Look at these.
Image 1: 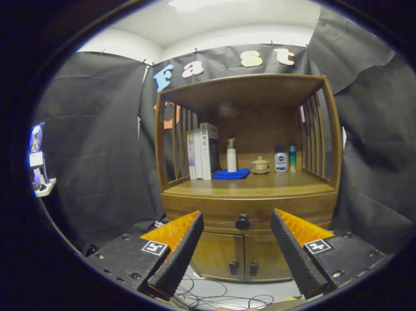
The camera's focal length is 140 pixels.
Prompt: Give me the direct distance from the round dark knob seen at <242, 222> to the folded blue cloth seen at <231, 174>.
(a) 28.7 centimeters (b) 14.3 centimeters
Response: a

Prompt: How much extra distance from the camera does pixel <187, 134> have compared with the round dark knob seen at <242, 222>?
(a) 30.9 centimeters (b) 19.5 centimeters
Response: a

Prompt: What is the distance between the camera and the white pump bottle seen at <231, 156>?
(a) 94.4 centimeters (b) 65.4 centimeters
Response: b

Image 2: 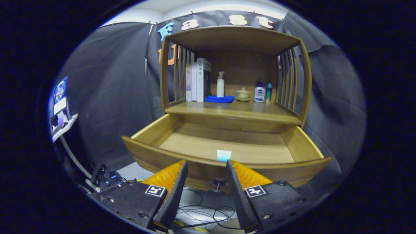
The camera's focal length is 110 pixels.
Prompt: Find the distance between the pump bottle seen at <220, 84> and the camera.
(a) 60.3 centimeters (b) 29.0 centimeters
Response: a

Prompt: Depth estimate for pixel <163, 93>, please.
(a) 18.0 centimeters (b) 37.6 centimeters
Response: b

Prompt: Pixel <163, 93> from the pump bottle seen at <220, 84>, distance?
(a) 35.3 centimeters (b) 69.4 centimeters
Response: a

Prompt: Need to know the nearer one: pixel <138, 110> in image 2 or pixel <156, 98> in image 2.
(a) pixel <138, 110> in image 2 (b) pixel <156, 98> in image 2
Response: a

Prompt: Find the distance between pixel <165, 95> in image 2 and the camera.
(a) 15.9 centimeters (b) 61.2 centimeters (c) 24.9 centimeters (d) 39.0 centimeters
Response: d

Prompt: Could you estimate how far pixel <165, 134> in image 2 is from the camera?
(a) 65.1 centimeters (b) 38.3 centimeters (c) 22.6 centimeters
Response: b

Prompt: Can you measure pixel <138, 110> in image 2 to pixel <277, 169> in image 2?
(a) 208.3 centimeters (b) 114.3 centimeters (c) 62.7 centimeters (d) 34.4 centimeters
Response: b

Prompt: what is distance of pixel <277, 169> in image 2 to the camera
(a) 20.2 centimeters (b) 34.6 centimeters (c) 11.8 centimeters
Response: c

